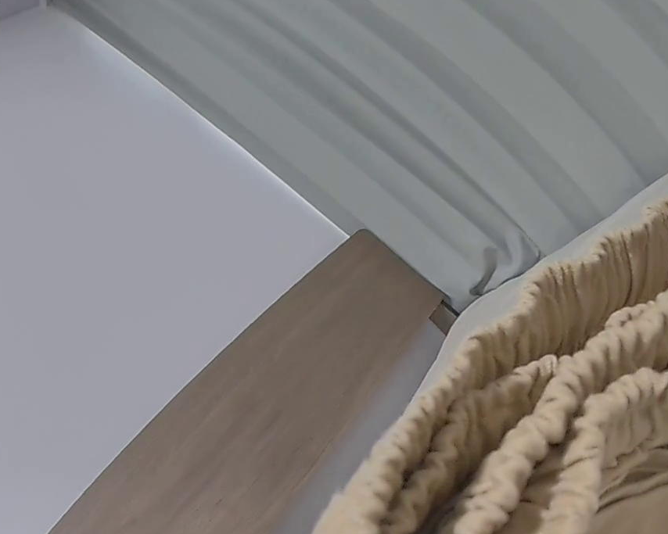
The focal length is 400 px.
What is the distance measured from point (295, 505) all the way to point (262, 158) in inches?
46.25

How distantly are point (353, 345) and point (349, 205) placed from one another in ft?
1.620

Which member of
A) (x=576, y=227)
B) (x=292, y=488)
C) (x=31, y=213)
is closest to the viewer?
(x=292, y=488)

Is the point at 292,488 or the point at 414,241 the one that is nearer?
the point at 292,488

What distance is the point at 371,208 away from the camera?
1.381 m

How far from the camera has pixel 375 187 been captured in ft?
4.403

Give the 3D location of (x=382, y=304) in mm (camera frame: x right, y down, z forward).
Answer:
(155, 119, 1314)

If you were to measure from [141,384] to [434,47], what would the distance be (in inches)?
45.29

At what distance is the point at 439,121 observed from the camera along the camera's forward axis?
1.130m

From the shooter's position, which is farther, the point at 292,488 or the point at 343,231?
the point at 343,231

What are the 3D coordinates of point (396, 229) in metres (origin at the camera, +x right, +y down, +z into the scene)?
(0.204, -0.127, 1.363)

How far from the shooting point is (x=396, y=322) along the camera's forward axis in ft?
4.237

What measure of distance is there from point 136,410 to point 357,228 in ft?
2.992

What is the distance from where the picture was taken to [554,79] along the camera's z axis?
888mm

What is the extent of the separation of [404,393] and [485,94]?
0.861 metres

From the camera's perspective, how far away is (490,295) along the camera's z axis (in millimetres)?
1201

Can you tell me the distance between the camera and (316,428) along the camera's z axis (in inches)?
40.02

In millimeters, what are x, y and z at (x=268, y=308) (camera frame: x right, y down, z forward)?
(-190, 116, 1181)

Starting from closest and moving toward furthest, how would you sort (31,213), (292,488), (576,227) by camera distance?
(292,488), (576,227), (31,213)

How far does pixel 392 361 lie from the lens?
1207 mm

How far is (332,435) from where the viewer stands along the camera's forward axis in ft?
3.332

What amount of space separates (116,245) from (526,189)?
1219mm

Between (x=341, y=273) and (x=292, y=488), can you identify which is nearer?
(x=292, y=488)
